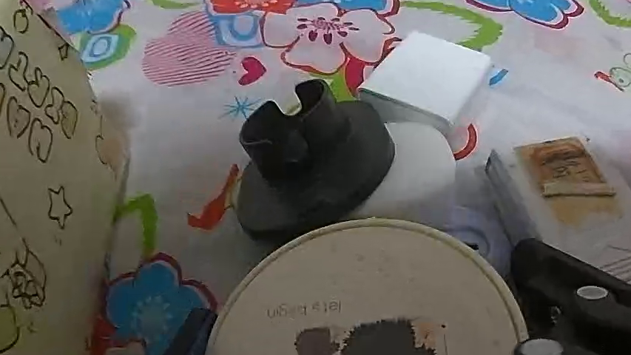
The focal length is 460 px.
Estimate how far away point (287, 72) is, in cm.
20.7
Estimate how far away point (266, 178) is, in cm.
14.3
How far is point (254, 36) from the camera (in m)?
0.228
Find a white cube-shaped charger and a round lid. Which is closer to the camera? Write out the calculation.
White cube-shaped charger: pixel (432, 82), depth: about 16.4 cm
Round lid: pixel (375, 332), depth: about 9.5 cm
Comparison: 9.5 < 16.4
Answer: round lid
